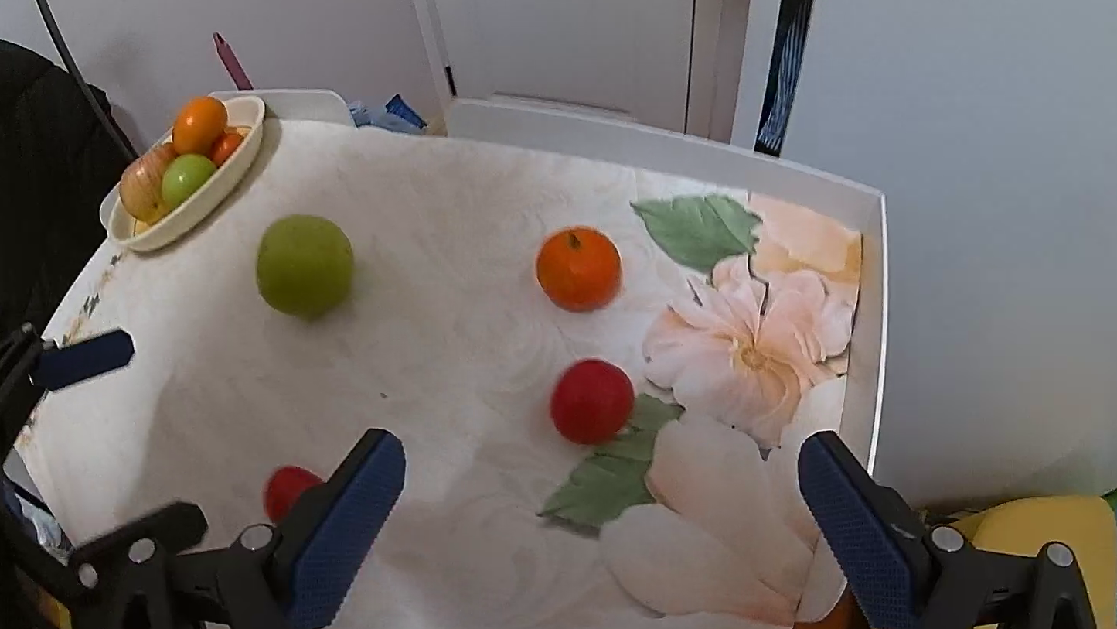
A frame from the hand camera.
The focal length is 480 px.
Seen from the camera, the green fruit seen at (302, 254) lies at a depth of 19.6 centimeters.
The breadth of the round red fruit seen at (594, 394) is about 2.9 centimeters.
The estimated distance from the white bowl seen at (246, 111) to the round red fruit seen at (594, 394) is 44.4 centimeters.
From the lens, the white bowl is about 34.5 centimeters away.
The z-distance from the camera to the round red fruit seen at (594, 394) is 17.0 centimeters.
